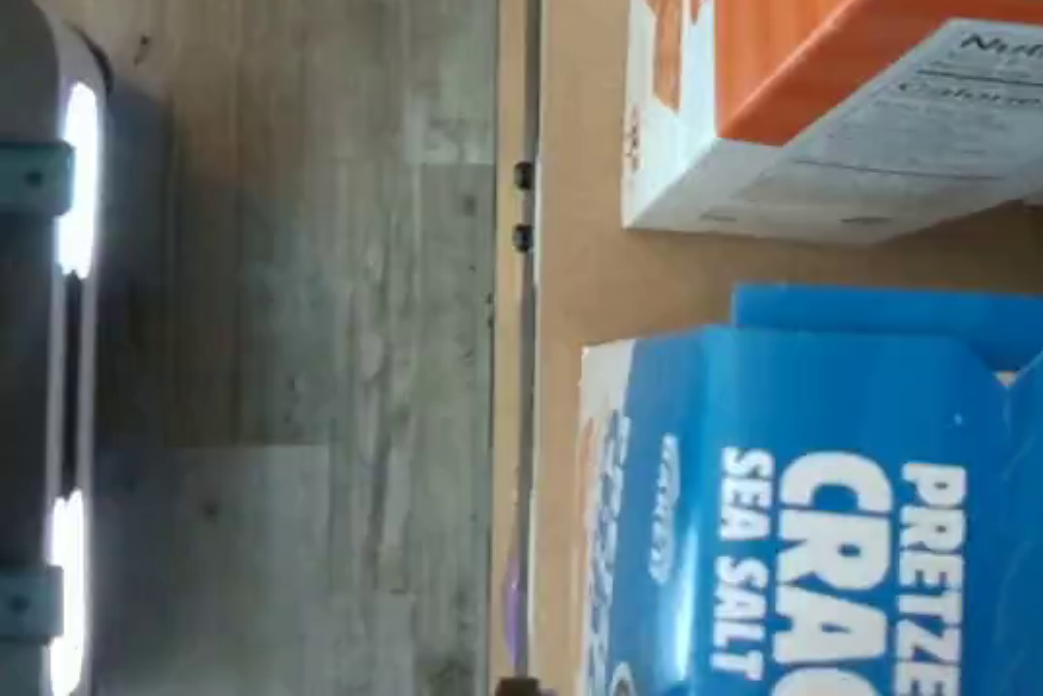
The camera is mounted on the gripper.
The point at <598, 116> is 0.000 metres above the table.
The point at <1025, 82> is 0.178 metres above the table.
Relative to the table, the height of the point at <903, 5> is 0.201 metres.
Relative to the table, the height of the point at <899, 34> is 0.193 metres.
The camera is 0.321 metres above the table.
